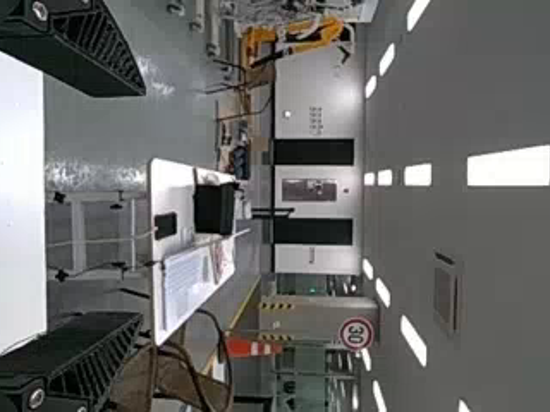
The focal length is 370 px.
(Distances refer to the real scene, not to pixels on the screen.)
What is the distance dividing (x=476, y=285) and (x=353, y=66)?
6920 mm

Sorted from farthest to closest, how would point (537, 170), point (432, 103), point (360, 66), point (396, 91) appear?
point (360, 66)
point (396, 91)
point (432, 103)
point (537, 170)

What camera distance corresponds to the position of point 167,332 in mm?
1242

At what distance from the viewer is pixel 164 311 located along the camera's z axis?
1.220 m

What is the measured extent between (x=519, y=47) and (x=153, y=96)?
9.342ft

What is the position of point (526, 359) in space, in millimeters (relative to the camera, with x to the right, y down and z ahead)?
(1834, 1123, 2650)

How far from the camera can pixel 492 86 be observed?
3.115 m

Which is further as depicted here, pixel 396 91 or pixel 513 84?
pixel 396 91

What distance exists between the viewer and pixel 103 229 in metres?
2.207

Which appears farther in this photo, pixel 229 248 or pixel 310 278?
pixel 310 278

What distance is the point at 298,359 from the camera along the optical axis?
915.2 centimetres

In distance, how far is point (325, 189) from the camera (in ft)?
30.014

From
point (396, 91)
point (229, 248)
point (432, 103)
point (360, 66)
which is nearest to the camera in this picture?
point (229, 248)

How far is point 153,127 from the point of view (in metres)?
2.981

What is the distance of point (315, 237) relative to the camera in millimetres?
9228

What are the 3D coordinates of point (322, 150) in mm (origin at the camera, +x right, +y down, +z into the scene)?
(1162, -1369, 9098)

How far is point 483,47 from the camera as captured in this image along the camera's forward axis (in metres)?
3.272

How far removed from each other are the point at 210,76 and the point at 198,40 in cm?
46.0

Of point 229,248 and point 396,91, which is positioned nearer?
point 229,248

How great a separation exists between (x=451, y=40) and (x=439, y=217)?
78.02 inches

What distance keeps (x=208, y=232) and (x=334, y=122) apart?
7950mm

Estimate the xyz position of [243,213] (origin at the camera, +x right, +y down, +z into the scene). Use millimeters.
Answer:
(-150, 37, 1775)

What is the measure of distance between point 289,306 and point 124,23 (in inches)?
254.54
